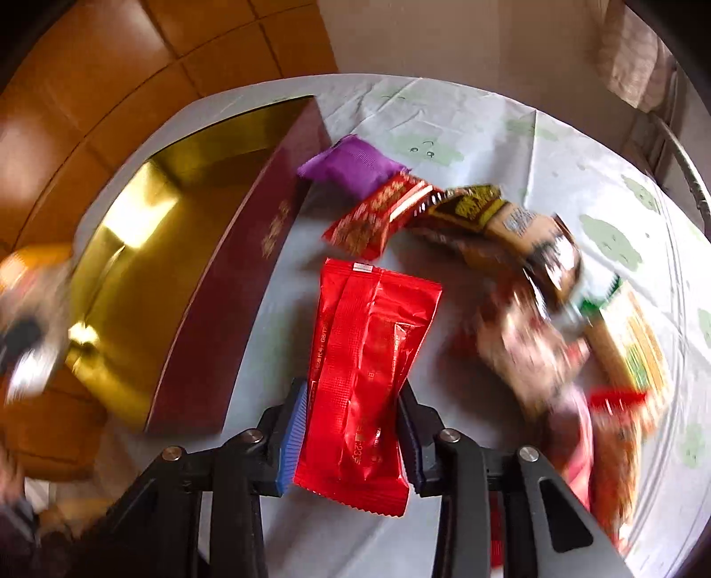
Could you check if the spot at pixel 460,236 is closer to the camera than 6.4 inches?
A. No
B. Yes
B
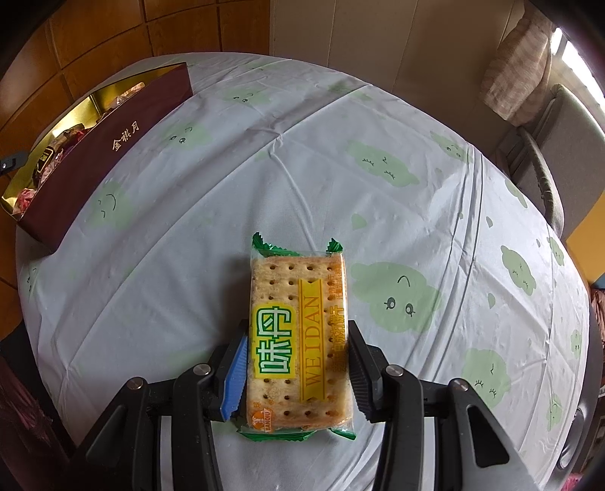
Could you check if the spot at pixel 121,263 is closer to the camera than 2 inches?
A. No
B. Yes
A
